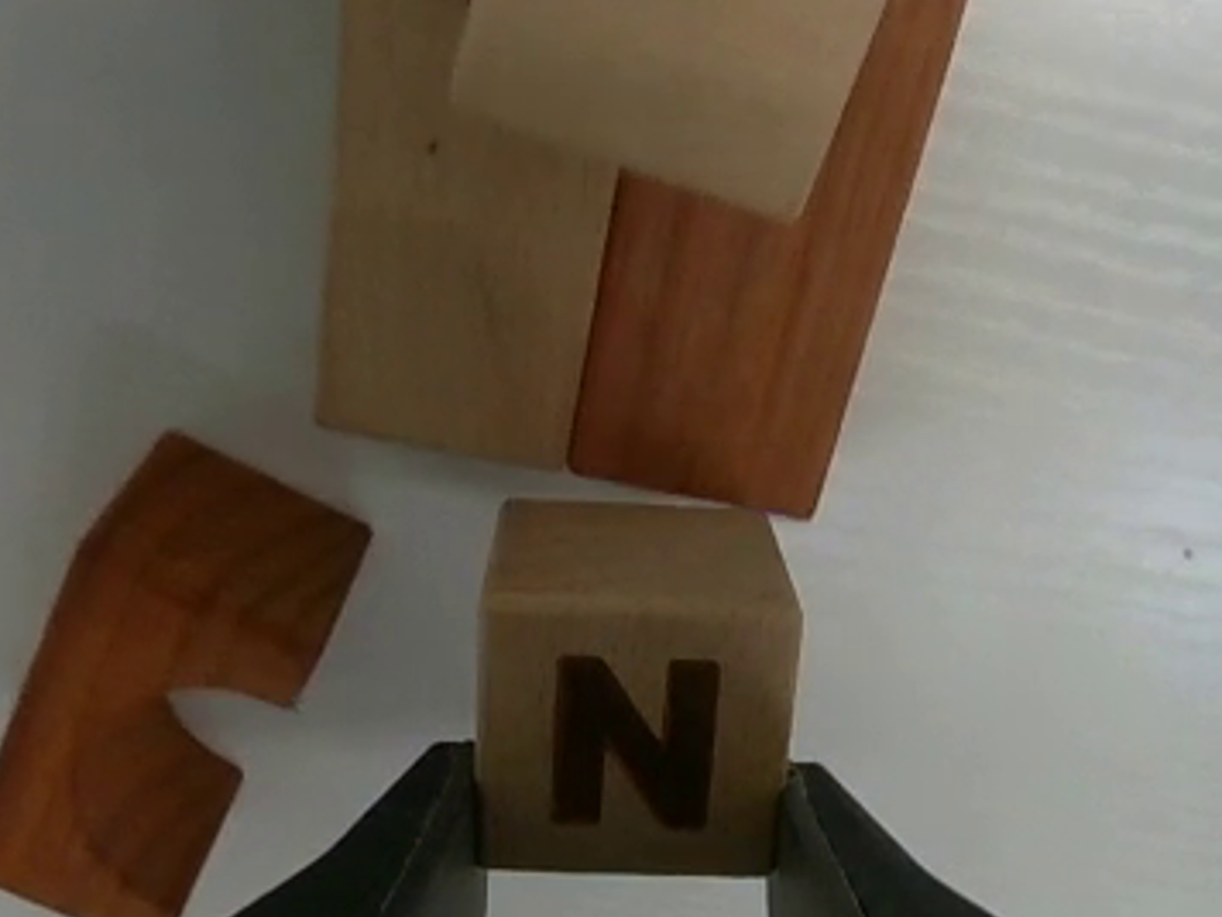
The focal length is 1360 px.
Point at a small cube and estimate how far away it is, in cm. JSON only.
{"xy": [640, 623], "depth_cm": 12.2}
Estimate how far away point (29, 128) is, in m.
0.153
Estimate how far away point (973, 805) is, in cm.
20.0
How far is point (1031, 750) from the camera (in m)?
0.194
